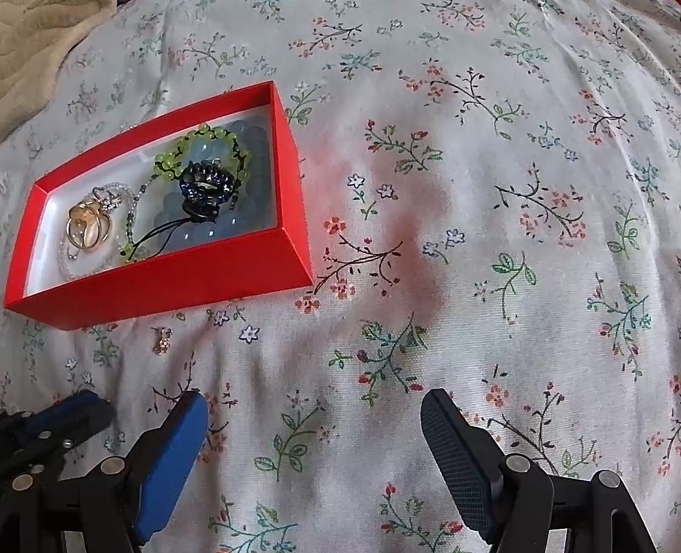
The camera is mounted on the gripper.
depth reading for the spot at 40,194: 168 millimeters
the spot at 185,374 vs the spot at 553,461 nearer camera: the spot at 553,461
the dark ornament at pixel 201,185 depth estimate: 134 millimeters
camera range gap the spot at 362,125 over the spot at 375,297: 38 millimeters
